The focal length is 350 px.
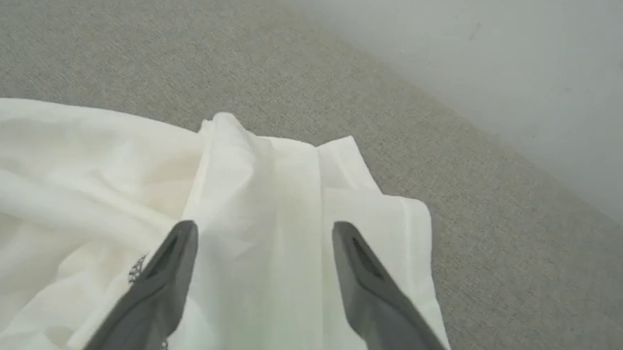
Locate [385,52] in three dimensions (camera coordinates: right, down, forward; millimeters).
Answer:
(95, -159, 488)

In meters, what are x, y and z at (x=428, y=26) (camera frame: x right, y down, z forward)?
(0.132, -0.168, 0.434)

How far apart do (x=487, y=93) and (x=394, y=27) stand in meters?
0.136

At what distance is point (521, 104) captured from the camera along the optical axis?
42.2cm

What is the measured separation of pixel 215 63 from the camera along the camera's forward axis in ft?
0.911

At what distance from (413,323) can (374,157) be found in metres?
0.166

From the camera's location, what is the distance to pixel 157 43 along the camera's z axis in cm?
28.8

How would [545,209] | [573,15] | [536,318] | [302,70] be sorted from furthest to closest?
[573,15] > [302,70] > [545,209] > [536,318]

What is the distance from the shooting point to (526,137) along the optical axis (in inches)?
17.31

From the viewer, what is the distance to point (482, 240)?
20.7 cm

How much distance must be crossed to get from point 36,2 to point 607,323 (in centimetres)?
48.8

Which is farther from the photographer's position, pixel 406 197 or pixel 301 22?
pixel 301 22

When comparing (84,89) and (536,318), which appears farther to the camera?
(84,89)

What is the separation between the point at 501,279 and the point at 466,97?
31.4cm

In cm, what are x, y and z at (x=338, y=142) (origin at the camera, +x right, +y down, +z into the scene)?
(1.7, -2.1, 23.7)

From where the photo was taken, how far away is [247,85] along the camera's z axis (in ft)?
0.871

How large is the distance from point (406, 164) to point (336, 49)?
0.423 feet

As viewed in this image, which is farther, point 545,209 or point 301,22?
point 301,22

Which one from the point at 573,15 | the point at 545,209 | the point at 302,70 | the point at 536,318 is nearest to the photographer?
the point at 536,318

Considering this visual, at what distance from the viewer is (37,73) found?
10.16 inches

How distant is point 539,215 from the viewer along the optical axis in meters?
0.223

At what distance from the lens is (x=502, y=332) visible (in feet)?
0.577

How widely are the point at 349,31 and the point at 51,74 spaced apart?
370 mm
